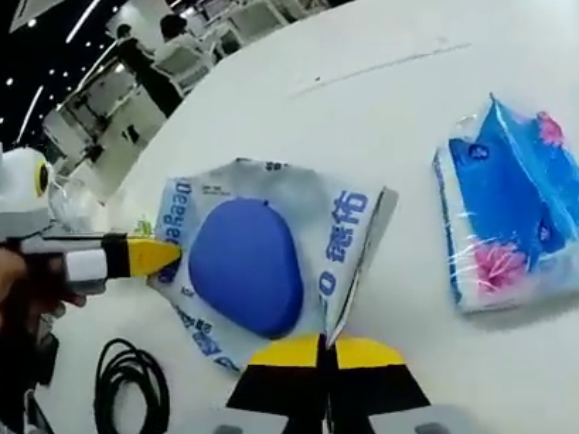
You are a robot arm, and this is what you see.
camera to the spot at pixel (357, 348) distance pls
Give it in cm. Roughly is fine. 10 centimetres
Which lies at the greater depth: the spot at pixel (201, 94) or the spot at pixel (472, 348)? the spot at pixel (201, 94)
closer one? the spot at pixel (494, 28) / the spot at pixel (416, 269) the spot at pixel (416, 269)
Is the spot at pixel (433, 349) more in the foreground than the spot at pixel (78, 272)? yes
